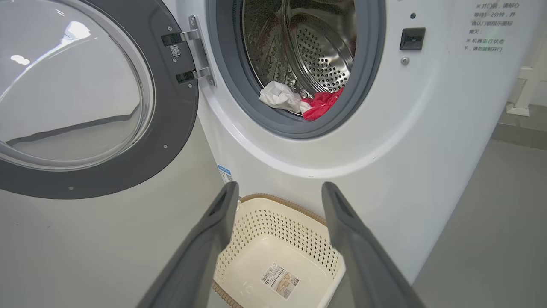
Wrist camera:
What's the range from the camera to the surface at x=498, y=238?
about 50.0 cm
Please determine how far apart the surface at x=480, y=220 and the surface at x=498, y=238 are.
about 6.2 cm
Which of the surface at x=480, y=220 and the surface at x=356, y=229 is at the greater distance from the camera?
the surface at x=480, y=220
Estimate the distance between the camera and the surface at x=250, y=182.
about 61.0 cm
For this photo, is the surface at x=89, y=244 or the surface at x=442, y=296 closer to the camera?
the surface at x=442, y=296
